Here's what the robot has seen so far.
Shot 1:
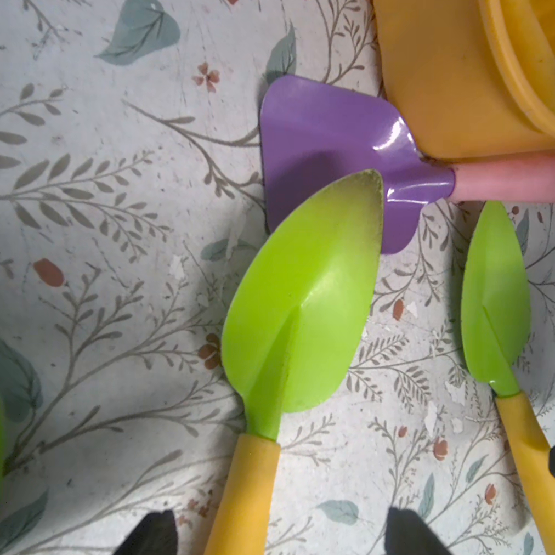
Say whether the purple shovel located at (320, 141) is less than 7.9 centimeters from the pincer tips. No.
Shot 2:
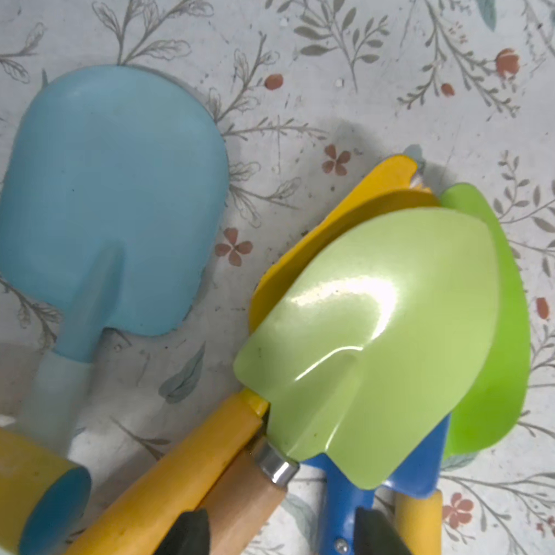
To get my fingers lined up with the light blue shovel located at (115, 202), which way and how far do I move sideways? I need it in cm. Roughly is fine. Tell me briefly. Best guess: 6 centimeters left.
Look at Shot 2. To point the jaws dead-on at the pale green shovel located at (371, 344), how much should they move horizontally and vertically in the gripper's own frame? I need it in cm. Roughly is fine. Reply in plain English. Needs 3 centimeters right and 2 centimeters up to point at the pale green shovel located at (371, 344).
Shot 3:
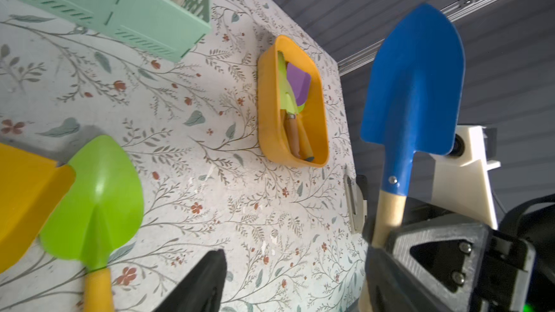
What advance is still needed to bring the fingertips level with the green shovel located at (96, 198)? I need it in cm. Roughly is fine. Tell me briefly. 9 centimeters more.
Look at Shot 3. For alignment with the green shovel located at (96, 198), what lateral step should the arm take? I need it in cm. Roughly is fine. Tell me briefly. Just about 18 centimeters left.
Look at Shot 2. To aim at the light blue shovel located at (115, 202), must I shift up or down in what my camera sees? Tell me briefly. Up, as the camera sees it.
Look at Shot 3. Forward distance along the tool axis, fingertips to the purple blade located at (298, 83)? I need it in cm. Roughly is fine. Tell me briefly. About 43 centimeters, forward only.
